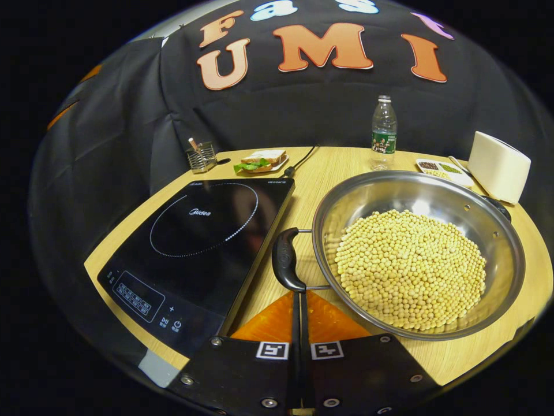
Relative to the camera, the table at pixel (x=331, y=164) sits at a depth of 48 centimetres.
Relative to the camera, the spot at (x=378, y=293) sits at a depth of 16 centimetres.
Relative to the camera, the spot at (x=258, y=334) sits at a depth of 8 centimetres.
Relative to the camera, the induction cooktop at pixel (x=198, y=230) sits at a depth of 24 centimetres.
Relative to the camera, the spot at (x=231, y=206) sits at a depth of 28 centimetres.
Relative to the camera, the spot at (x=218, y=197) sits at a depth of 31 centimetres.
